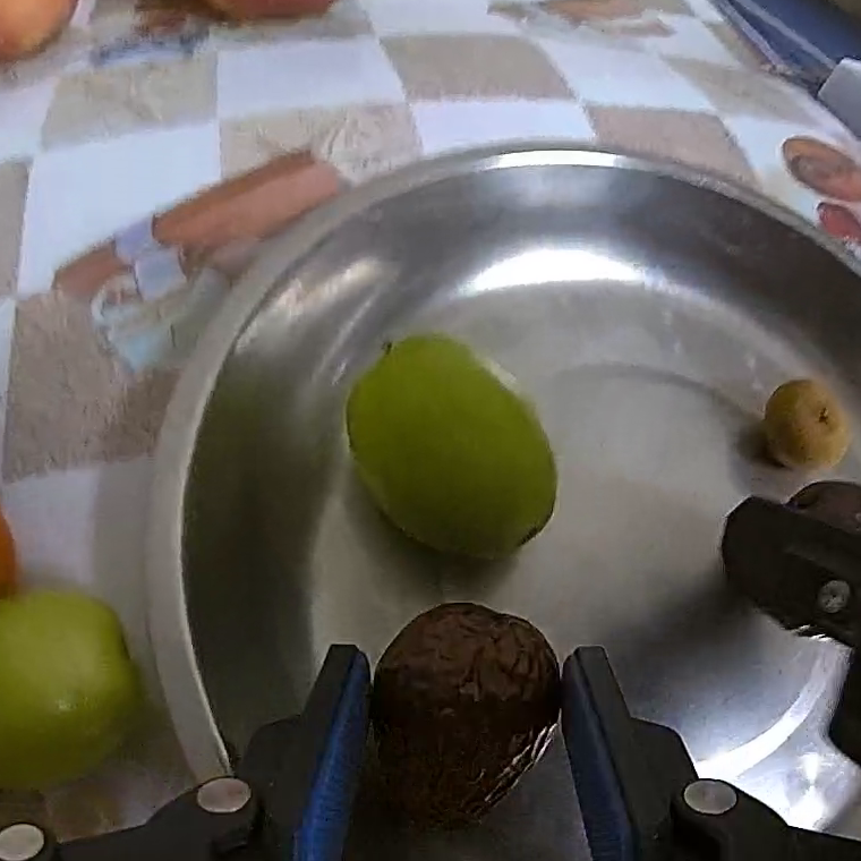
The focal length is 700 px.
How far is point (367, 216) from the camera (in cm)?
16.6
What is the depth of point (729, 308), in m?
0.207
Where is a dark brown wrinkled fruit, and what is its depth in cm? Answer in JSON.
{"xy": [463, 710], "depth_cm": 11.3}
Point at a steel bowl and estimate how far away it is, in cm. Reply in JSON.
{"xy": [673, 297], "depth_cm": 20.6}
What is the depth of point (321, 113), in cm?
21.4
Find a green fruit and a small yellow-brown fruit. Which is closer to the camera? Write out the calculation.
Green fruit: at (452, 444), depth ≈ 13.8 cm
Small yellow-brown fruit: at (806, 424), depth ≈ 17.2 cm
Comparison: 13.8 < 17.2
Closer to the camera: green fruit
